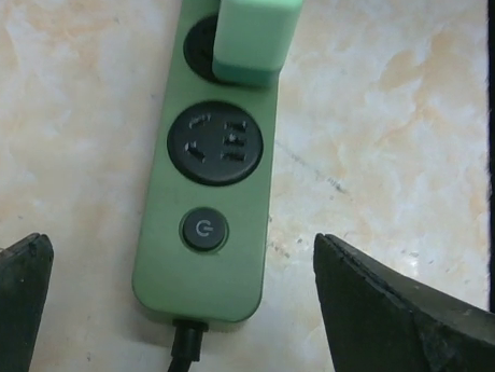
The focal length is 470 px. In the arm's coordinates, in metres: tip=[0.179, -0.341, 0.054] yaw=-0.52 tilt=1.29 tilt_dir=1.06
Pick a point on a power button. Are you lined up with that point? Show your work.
Power button: at (203, 231)
Going straight down, the gripper lands at: (182, 258)
Error right in the picture ~ 0.008 m
Error up in the picture ~ 0.009 m
Picture right, in the arm's axes = (cos(yaw), sin(yaw)) = (cos(-0.52), sin(-0.52)) = (0.868, -0.497)
Picture up, in the arm's axes = (-sin(yaw), cos(yaw)) = (0.497, 0.868)
Move = error right * picture right + error up * picture up = 0.008 * (0.868, -0.497) + 0.009 * (0.497, 0.868) = (0.011, 0.004) m
Goal = tip + move = (0.179, -0.341) + (0.011, 0.004) = (0.190, -0.337) m
Distance to move = sqrt(0.011**2 + 0.004**2) = 0.012 m
Lined up (within 0.02 m)? 0.012 < 0.02, so yes
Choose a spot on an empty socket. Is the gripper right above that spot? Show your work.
Empty socket: at (215, 143)
Going straight down, the gripper lands at: (182, 258)
Error right in the picture ~ 0.012 m
Error up in the picture ~ 0.043 m
Picture right, in the arm's axes = (cos(yaw), sin(yaw)) = (cos(-0.52), sin(-0.52)) = (0.868, -0.497)
Picture up, in the arm's axes = (-sin(yaw), cos(yaw)) = (0.497, 0.868)
Move = error right * picture right + error up * picture up = 0.012 * (0.868, -0.497) + 0.043 * (0.497, 0.868) = (0.032, 0.031) m
Goal = tip + move = (0.179, -0.341) + (0.032, 0.031) = (0.211, -0.310) m
Distance to move = sqrt(0.032**2 + 0.031**2) = 0.045 m
Lined up (within 0.02 m)? 0.045 >= 0.02, so no
